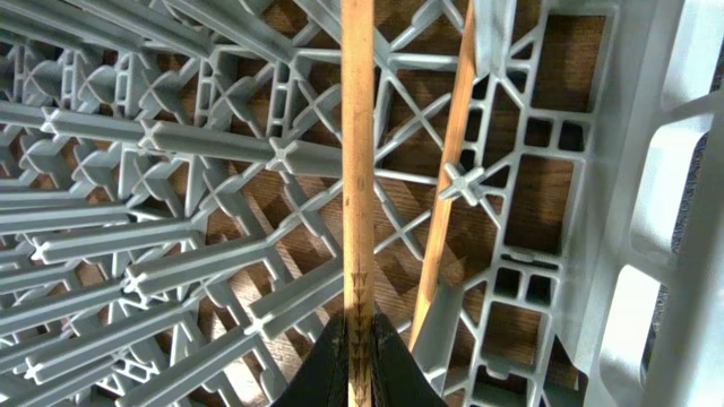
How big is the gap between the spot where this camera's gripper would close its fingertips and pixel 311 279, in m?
0.060

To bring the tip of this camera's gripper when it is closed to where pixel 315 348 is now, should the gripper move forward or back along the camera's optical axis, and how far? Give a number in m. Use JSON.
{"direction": "back", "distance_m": 0.022}

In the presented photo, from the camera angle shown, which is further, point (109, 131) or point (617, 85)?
point (109, 131)

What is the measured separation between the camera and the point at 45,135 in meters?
0.257

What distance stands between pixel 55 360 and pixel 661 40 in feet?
0.840

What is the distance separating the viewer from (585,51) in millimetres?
156

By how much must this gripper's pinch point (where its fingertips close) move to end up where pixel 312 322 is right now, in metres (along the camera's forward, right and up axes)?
(0.103, -0.026, -0.030)

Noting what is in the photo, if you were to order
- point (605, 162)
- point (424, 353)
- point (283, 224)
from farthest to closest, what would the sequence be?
point (283, 224)
point (605, 162)
point (424, 353)

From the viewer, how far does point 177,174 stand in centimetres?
22.9

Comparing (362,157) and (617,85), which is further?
(617,85)

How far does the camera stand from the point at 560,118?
152 millimetres

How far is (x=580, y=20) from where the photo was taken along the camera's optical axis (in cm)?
15.6

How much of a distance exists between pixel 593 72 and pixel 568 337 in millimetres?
110

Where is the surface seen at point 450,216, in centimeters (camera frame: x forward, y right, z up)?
(17.5, 4.2, -0.6)

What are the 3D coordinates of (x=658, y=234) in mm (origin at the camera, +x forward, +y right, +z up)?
(104, 85, -9)

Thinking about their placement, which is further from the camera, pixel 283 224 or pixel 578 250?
pixel 283 224

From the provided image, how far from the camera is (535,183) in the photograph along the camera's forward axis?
6.45 inches

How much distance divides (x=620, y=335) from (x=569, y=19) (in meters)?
0.129

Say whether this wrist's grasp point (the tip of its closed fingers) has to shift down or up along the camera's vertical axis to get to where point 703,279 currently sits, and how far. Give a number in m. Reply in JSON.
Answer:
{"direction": "up", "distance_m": 0.019}

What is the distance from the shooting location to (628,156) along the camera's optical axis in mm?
115

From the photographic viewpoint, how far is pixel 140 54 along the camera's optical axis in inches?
8.76

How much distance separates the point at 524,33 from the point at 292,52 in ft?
0.362

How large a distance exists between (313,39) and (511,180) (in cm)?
12.2

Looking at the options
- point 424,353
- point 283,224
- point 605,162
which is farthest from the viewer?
point 283,224

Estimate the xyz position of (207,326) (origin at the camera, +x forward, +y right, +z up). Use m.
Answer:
(0.237, -0.100, -0.079)

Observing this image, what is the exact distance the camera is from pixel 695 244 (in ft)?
0.250

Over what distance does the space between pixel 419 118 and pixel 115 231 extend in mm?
155
